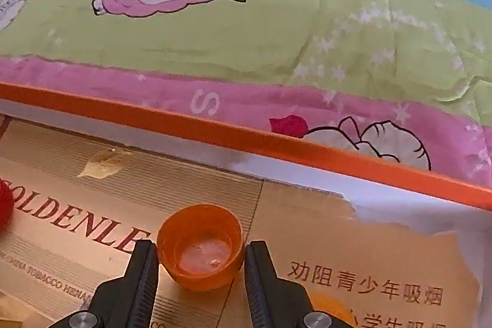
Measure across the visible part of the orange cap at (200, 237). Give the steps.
Actual size ≈ 3.0 cm
Opposite edges: (200, 204), (200, 290)
Apparent size = 290 - 204 = 86 px
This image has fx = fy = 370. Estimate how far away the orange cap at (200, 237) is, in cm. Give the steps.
Distance from the camera = focal length · actual size / apparent size = 370 · 3.0 / 86 = 12.9 cm
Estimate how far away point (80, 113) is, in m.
0.16
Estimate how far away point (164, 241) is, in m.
0.12
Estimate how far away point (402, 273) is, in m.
0.12
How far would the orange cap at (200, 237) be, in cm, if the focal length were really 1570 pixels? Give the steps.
Distance from the camera = focal length · actual size / apparent size = 1570 · 3.0 / 86 = 54.8 cm
